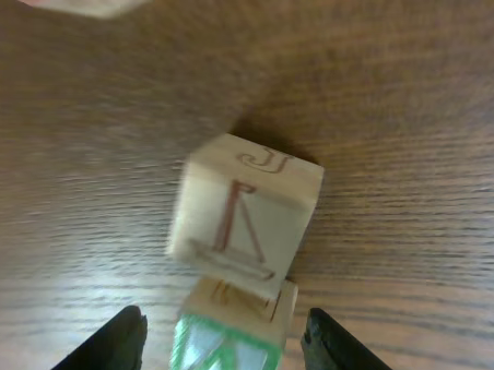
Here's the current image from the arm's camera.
* **offset from gripper axis to the block @ (250, 187):** 6 mm right and 41 mm up.
